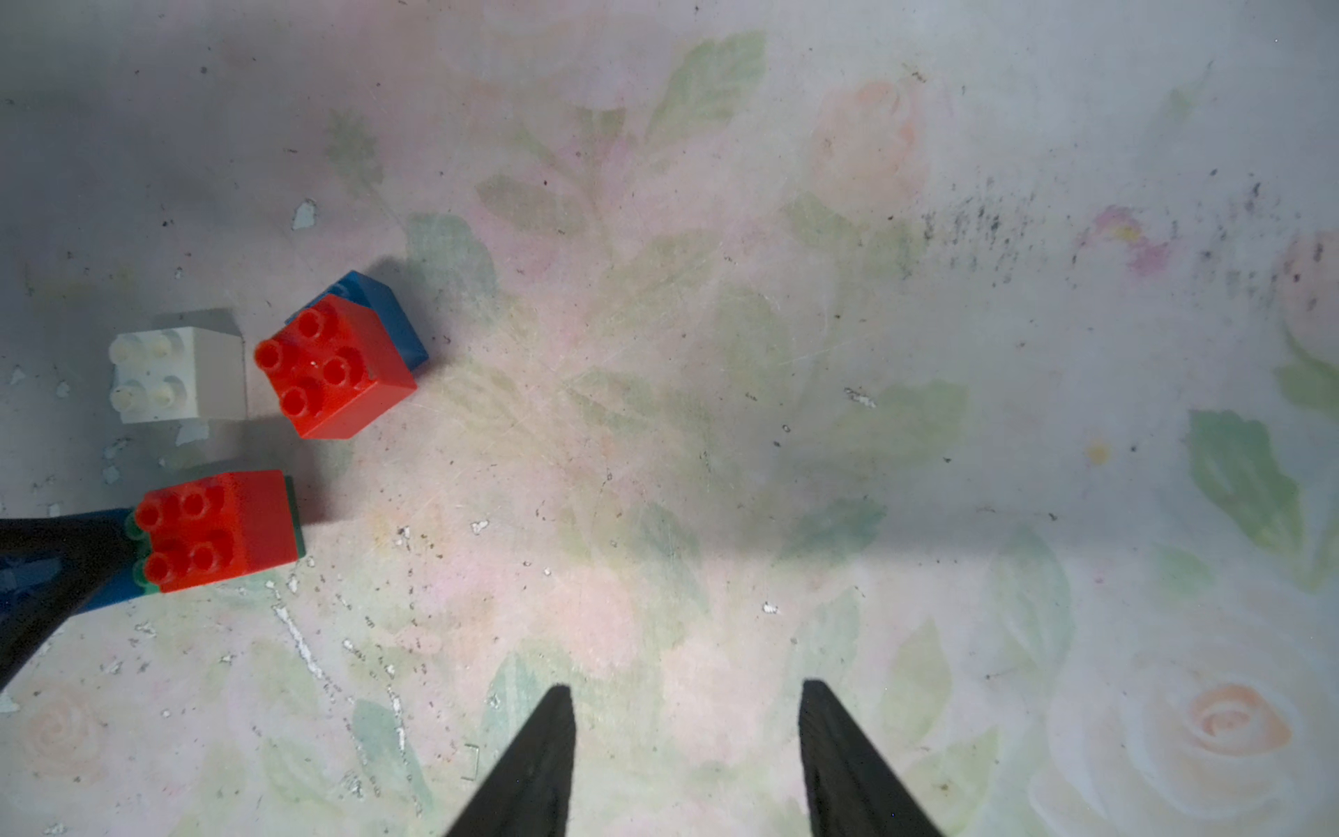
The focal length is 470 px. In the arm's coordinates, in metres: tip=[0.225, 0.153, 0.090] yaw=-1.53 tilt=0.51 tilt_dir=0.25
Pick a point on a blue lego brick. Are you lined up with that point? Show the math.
Blue lego brick: pixel (360, 289)
Spot straight below the gripper: (700, 583)
Error right in the picture: about -0.121 m
Error up in the picture: about 0.099 m
Picture right, in the arm's axes = (cos(yaw), sin(yaw)) = (cos(-1.53), sin(-1.53)) = (0.041, -0.999)
Picture up, in the arm's axes = (-sin(yaw), cos(yaw)) = (0.999, 0.041)
Move = error right * picture right + error up * picture up = -0.121 * (0.041, -0.999) + 0.099 * (0.999, 0.041) = (0.094, 0.125) m
Goal = tip + move = (0.225, 0.153) + (0.094, 0.125) = (0.319, 0.278) m
Distance to move = sqrt(0.094^2 + 0.125^2) = 0.156 m
Lined up (within 0.02 m)? 0.156 >= 0.02, so no
